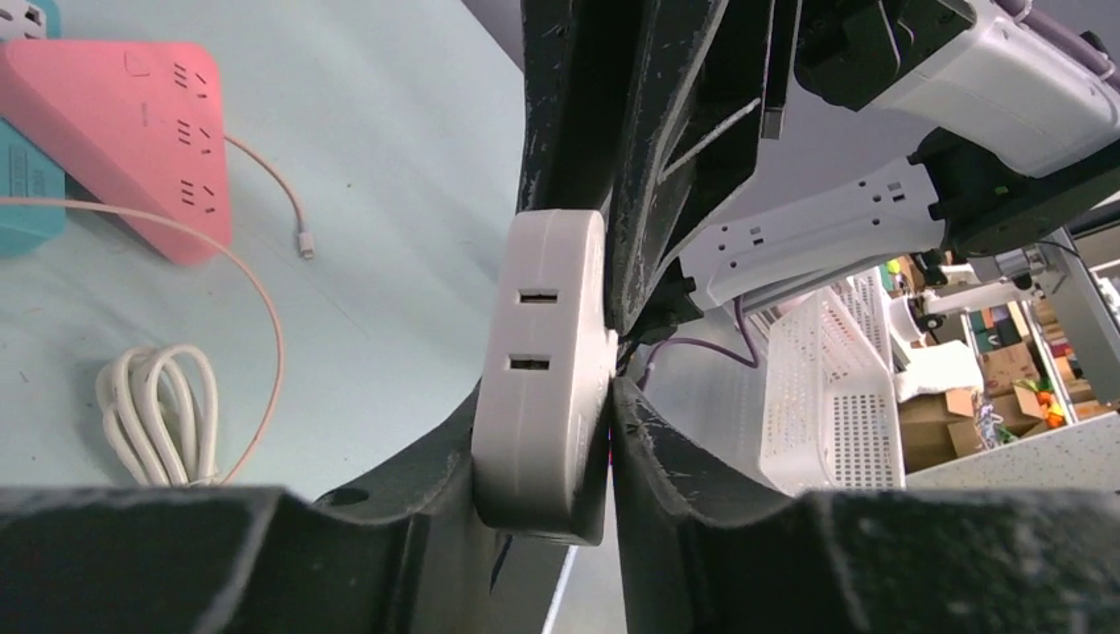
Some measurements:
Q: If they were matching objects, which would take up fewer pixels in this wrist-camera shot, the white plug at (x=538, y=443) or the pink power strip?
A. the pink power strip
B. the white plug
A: A. the pink power strip
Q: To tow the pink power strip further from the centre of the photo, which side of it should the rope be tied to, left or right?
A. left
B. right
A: A. left
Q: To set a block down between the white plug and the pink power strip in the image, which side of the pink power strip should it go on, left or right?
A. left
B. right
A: B. right
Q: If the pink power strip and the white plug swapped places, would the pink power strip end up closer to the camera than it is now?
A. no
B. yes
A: B. yes
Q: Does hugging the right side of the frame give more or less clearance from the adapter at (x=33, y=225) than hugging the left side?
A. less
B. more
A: B. more
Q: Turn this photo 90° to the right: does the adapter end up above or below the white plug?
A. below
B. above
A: B. above
